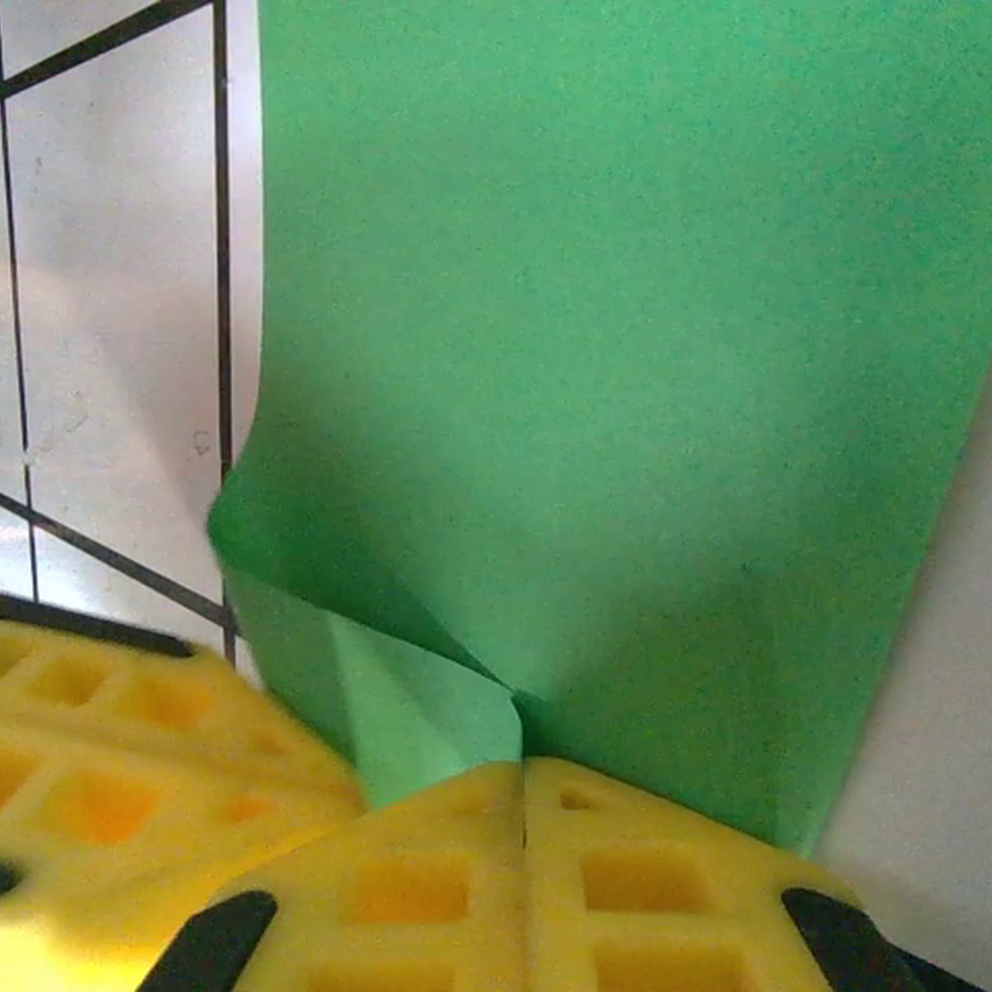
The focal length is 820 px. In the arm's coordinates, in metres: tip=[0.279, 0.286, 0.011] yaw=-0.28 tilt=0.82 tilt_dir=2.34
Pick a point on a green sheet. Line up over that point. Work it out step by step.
Green sheet: at (637, 294)
Where the gripper would land: (539, 797)
Offset right in the picture ≈ 0.015 m
Offset up in the picture ≈ 0.055 m
Picture right, in the arm's axes = (cos(yaw), sin(yaw)) = (cos(-0.28), sin(-0.28)) = (0.961, -0.276)
Picture up, in the arm's axes = (-sin(yaw), cos(yaw)) = (0.276, 0.961)
Move = offset right × picture right + offset up × picture up = 0.015 × (0.961, -0.276) + 0.055 × (0.276, 0.961) = (0.030, 0.049) m
Target = tip + move = (0.279, 0.286) + (0.030, 0.049) = (0.309, 0.335) m
Distance to move = √(0.030² + 0.049²) = 0.057 m
Lined up already (within 0.02 m)? 0.057 ≥ 0.02, so no
